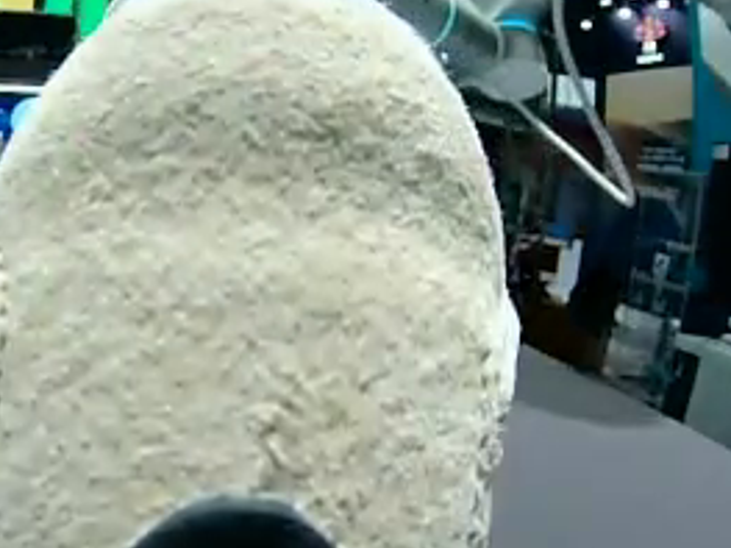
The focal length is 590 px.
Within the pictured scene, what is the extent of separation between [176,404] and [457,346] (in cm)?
3.5

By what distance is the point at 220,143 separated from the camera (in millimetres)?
69

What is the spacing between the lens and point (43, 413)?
0.056 m

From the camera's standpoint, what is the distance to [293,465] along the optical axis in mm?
61

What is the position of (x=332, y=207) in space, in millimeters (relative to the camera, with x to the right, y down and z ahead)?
(-4, -8, 72)

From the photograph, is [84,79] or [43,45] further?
[43,45]

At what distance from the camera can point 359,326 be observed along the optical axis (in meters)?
0.069

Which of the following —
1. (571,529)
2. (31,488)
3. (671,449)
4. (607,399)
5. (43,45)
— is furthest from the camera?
(43,45)

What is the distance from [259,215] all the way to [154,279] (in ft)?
0.048

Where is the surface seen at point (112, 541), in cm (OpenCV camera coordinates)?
(-2.6, 2.8, 5.3)

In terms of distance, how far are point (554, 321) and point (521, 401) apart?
10.307 feet

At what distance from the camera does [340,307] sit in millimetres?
68

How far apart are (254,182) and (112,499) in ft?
0.132

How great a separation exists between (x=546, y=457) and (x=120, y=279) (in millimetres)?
255

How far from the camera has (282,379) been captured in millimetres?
64

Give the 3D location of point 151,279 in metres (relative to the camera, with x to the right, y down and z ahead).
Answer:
(-0.024, 0.000, 0.063)

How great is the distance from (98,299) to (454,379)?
4.4 centimetres

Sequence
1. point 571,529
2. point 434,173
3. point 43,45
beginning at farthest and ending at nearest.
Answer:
point 43,45 > point 571,529 > point 434,173

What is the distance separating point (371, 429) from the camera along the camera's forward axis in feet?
0.216

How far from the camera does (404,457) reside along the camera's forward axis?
2.63 inches

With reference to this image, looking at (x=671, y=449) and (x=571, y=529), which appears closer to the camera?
(x=571, y=529)

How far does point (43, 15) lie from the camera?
2.067m

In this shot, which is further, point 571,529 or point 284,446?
point 571,529
